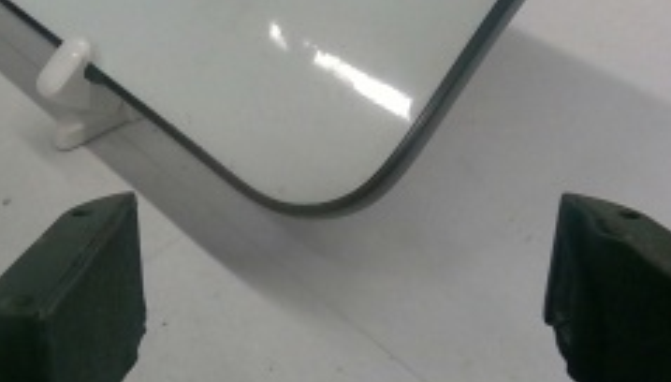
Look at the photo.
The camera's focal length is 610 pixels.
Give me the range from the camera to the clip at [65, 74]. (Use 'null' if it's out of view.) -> 19.3 cm
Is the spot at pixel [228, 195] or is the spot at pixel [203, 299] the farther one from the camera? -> the spot at pixel [228, 195]
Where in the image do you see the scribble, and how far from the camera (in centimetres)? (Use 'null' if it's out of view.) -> null
